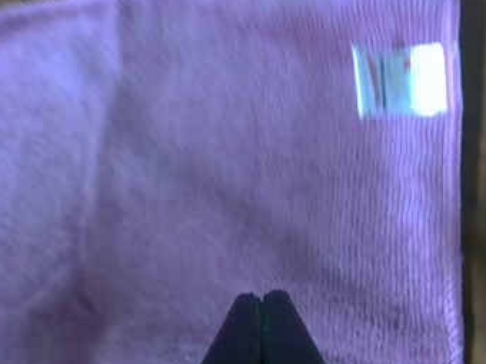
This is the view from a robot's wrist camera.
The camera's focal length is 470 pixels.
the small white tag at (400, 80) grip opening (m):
0.03
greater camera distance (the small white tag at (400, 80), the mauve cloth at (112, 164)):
mauve cloth
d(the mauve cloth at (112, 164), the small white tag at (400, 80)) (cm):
12
